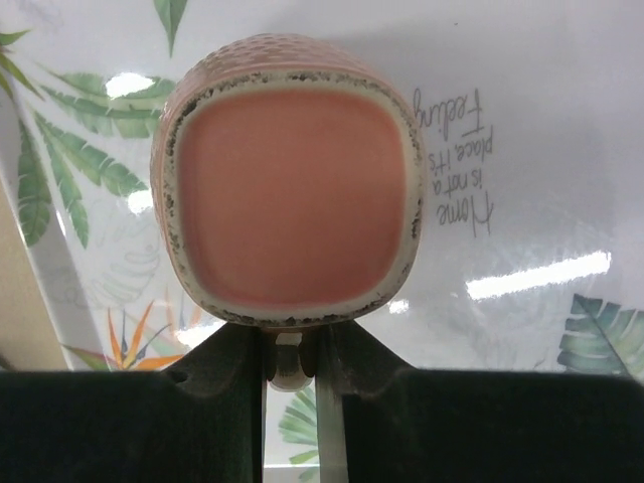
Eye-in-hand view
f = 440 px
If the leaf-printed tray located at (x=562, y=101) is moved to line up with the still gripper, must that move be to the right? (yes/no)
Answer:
No.
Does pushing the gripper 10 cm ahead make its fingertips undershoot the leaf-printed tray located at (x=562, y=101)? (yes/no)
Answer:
No.
